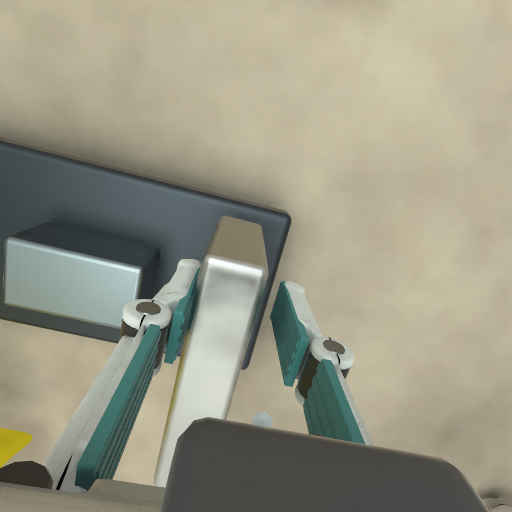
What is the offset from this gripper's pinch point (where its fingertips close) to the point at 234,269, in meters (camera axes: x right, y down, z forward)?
(0.000, -0.020, -0.026)

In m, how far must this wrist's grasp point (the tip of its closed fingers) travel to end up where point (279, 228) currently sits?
0.11

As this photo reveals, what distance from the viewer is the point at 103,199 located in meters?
0.26

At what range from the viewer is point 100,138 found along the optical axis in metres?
0.28

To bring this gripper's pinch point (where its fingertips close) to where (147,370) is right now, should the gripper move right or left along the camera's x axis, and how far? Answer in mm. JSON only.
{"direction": "left", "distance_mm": 25}

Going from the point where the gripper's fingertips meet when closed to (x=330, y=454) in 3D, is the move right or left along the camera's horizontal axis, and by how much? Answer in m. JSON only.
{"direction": "right", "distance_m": 0.017}

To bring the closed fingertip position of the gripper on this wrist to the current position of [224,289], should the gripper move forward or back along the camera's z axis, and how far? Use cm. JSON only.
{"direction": "back", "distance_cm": 2.3}

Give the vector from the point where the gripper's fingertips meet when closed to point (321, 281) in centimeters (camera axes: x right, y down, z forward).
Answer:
(7.2, -0.1, 15.0)

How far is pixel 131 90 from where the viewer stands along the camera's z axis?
0.877 ft

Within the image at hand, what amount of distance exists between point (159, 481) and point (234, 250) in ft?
0.44

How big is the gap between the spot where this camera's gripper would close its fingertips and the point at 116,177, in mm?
151

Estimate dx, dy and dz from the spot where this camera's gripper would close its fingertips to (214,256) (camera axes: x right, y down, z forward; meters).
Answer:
(-0.009, -0.025, -0.026)

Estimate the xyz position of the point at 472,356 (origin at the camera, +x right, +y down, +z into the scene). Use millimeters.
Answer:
(224, 104, 349)

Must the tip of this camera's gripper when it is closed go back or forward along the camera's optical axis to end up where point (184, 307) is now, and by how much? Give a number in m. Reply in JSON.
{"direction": "back", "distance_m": 0.039}

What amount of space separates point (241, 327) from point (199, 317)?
0.77 inches

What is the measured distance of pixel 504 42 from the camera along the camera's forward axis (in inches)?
10.27

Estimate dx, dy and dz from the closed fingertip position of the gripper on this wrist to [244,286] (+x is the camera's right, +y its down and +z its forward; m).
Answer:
(0.004, -0.012, -0.023)

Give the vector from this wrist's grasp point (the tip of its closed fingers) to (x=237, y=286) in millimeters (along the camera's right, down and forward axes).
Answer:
(1, -12, -23)

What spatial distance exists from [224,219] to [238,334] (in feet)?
0.28

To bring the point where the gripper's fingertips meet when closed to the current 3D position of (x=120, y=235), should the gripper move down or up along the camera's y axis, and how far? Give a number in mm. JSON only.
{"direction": "up", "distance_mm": 41}
